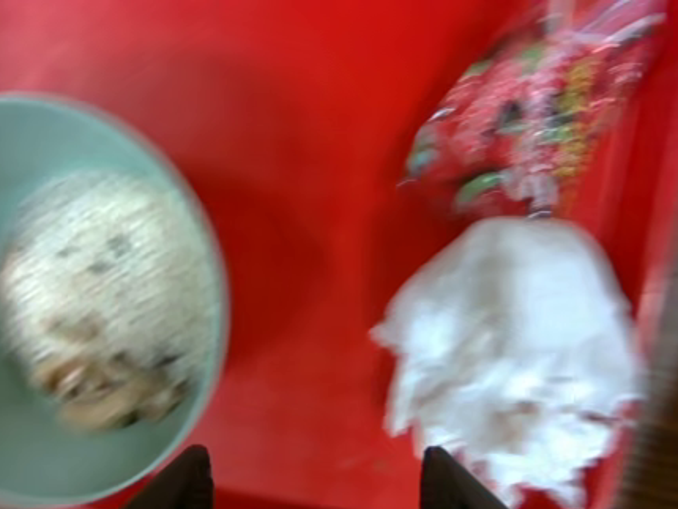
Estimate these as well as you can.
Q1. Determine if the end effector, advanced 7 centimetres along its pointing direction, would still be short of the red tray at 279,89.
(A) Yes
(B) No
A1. A

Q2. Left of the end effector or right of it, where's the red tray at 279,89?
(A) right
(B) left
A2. B

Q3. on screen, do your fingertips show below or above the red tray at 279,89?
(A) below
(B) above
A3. A

